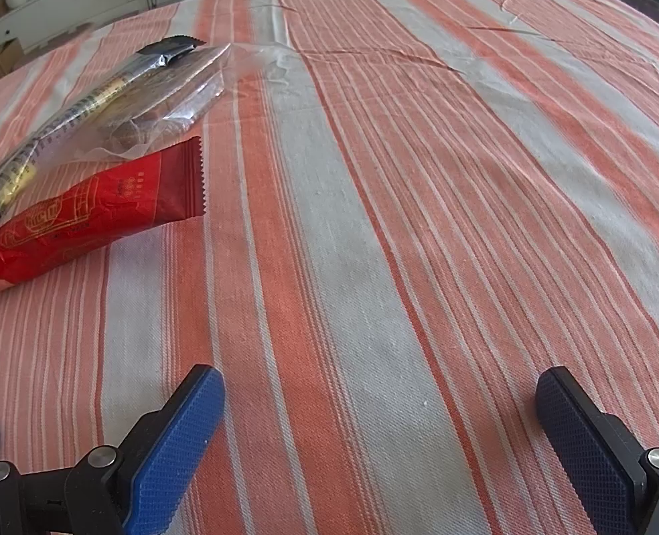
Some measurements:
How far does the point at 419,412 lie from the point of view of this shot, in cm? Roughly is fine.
11
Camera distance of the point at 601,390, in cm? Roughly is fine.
11
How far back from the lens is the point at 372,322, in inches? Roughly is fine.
5
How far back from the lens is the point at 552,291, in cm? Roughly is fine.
13
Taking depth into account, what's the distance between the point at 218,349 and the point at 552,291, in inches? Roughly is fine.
5
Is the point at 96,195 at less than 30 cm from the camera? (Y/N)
Y
